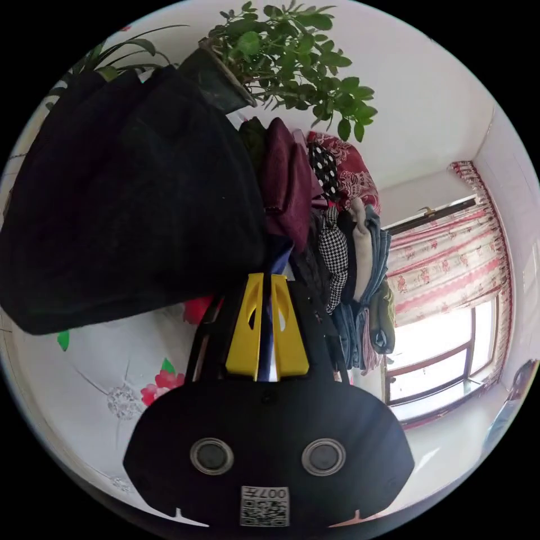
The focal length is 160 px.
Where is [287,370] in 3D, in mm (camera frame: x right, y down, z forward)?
(7, 41, 61)

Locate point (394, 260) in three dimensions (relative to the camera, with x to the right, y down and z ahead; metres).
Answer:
(1.357, -0.166, 1.437)

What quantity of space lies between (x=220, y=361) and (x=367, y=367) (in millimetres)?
789

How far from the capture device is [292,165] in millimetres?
293

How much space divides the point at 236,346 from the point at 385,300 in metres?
0.637

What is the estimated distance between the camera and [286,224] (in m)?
0.294

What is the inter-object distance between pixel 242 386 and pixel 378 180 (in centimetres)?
201.6

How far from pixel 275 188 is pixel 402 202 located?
78.76 inches

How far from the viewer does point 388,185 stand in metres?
1.384

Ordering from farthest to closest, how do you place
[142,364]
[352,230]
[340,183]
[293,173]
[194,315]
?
[340,183] > [352,230] > [293,173] > [194,315] > [142,364]

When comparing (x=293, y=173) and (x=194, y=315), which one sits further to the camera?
(x=293, y=173)

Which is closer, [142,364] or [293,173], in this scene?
[142,364]

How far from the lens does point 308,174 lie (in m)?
0.370

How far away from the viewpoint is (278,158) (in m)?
0.260

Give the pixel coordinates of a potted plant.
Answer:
[292,50]

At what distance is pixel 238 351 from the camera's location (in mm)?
67

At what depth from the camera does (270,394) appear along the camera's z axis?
0.048 metres

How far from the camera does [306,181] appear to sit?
0.354 metres
